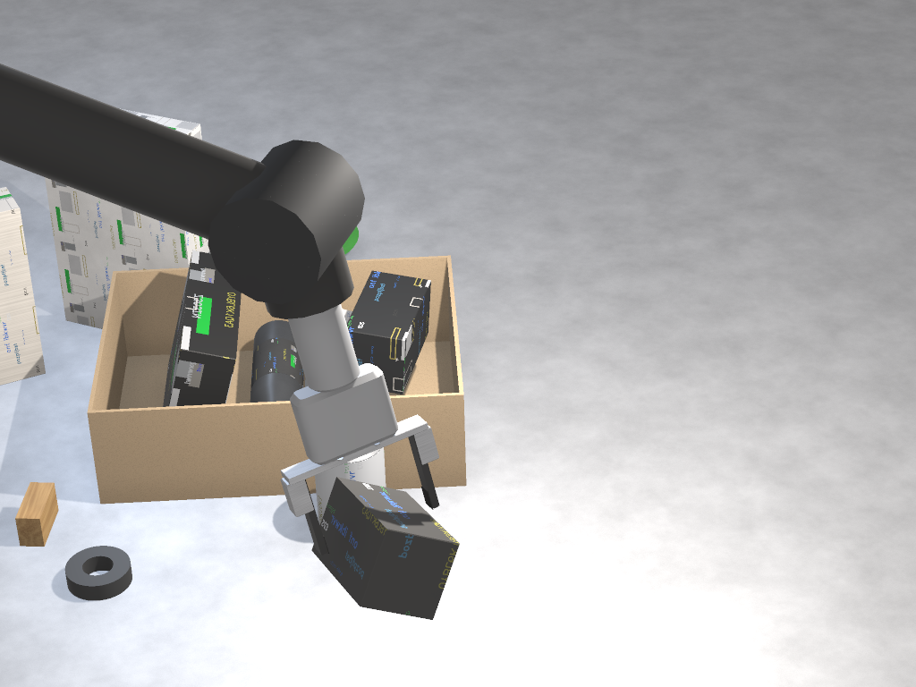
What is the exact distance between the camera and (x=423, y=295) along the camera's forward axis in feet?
7.622

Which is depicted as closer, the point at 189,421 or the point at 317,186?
the point at 317,186

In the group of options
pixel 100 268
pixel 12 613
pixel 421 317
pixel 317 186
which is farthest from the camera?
pixel 100 268

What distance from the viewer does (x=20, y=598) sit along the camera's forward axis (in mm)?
2123

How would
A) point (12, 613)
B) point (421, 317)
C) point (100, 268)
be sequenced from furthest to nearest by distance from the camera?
point (100, 268), point (421, 317), point (12, 613)

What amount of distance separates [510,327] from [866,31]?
3.421ft

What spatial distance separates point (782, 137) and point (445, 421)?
0.962 m

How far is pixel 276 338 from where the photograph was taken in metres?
2.419

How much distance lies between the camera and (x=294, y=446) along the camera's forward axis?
2.231 meters

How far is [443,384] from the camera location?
243.8 cm

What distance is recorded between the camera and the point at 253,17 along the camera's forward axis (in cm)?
338.1

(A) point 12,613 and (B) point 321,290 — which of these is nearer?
(B) point 321,290

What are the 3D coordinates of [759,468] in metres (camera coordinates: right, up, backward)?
(0.333, -0.138, -2.284)

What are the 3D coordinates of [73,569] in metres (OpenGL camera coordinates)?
(-0.396, -0.233, -2.132)

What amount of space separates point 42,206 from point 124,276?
0.449 metres

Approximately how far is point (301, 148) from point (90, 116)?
0.169m

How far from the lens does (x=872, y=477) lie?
2.265 m

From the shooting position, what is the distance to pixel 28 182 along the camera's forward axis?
9.540 ft

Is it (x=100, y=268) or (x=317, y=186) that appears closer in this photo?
(x=317, y=186)

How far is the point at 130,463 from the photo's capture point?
87.88 inches

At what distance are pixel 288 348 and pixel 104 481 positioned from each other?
0.941 feet

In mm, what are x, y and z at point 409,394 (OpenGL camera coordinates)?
(-57, -59, -2422)

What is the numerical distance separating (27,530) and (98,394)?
0.557 ft
